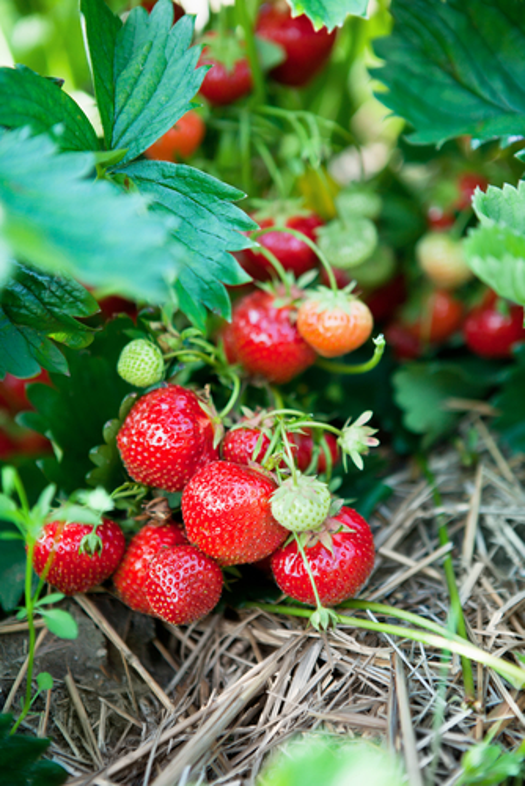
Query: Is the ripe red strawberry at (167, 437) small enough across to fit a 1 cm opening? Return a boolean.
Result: false
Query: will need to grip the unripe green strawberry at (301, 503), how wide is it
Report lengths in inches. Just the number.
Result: 0.7
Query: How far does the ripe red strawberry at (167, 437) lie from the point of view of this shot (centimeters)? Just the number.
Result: 27.1
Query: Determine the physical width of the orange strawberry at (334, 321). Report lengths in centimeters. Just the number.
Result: 2.6
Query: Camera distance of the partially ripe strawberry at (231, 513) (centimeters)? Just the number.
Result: 25.8
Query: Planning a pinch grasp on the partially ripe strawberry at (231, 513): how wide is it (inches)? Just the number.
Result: 1.3
